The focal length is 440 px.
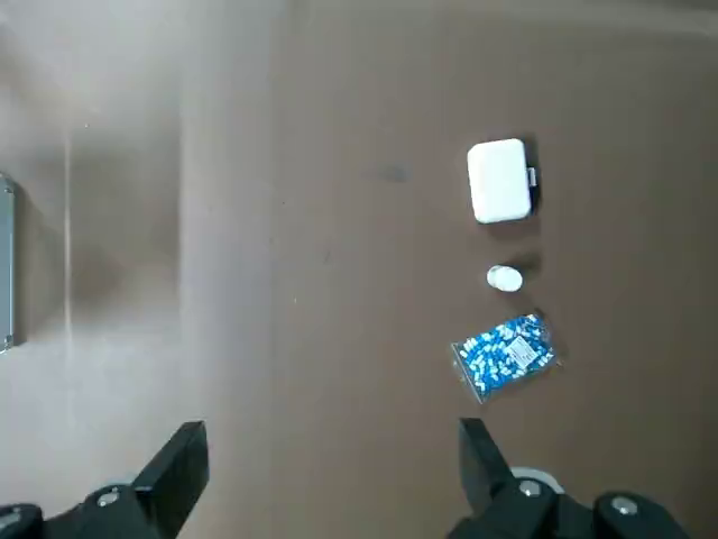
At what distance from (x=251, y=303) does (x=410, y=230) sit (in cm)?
25.2

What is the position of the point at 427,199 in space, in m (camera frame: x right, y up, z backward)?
(0.096, 0.103, -0.622)

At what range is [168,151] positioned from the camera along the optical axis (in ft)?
2.009

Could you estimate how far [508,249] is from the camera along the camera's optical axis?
628 millimetres

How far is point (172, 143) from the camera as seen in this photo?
0.612 metres

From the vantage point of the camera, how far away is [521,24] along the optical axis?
23.87 inches

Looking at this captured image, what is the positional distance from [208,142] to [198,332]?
274 millimetres

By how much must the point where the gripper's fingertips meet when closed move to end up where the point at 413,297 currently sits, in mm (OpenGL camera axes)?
(85, 18, -476)

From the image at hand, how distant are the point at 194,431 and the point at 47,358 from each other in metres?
0.653

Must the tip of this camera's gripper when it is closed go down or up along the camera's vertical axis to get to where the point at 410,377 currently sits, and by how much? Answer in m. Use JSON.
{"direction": "down", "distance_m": 0.102}

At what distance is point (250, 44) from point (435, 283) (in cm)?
42.6

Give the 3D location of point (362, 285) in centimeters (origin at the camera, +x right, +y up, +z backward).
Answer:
(0.4, -2.1, -63.0)

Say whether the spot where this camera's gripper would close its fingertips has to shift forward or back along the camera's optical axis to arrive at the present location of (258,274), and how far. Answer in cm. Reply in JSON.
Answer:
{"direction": "forward", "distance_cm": 47.2}

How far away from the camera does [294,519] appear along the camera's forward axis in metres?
0.655

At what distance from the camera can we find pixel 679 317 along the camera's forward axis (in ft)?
2.093

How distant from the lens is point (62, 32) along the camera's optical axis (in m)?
0.600

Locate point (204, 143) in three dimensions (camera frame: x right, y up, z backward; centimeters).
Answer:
(-22.0, 18.1, -61.2)

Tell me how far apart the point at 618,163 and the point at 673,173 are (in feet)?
0.270

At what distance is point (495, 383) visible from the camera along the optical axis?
0.628 m

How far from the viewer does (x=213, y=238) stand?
622 millimetres

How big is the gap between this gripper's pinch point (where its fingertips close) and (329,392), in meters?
0.502

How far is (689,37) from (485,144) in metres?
0.333
